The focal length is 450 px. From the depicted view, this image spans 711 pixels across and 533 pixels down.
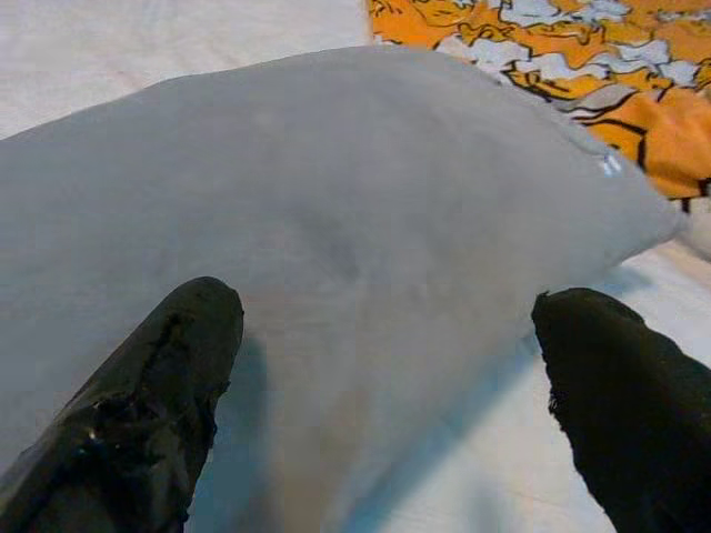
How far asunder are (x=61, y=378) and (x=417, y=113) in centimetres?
16.1

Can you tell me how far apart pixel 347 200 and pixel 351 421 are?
72mm

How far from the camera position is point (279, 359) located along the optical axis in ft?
0.413

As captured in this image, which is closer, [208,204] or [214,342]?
[214,342]

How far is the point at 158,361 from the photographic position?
2.58 inches

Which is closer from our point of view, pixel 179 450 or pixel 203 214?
pixel 179 450

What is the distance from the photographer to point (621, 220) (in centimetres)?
24.3

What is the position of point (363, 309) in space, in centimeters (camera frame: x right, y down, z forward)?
(0.3, 1.5, 14.5)

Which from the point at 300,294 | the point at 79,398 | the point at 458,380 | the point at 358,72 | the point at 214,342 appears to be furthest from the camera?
the point at 358,72

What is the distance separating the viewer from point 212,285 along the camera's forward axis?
0.309 feet

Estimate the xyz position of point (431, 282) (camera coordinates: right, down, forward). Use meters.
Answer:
(0.027, 0.007, 0.162)

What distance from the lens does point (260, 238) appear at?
137 millimetres

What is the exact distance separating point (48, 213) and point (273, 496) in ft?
0.351

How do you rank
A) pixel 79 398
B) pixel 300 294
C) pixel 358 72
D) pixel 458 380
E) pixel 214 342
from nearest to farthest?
pixel 79 398, pixel 214 342, pixel 300 294, pixel 458 380, pixel 358 72

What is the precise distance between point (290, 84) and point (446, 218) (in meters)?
0.091

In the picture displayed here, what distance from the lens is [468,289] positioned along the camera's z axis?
0.172 metres

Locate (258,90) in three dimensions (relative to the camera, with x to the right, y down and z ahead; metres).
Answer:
(-0.041, -0.073, 0.191)

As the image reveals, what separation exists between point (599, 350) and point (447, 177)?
0.372 feet

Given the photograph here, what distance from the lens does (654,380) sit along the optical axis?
0.219 feet

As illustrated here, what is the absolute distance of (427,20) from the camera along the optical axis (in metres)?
0.685

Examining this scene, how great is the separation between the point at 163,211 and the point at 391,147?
89mm

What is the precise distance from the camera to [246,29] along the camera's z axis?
625mm

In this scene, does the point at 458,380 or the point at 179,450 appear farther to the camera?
the point at 458,380
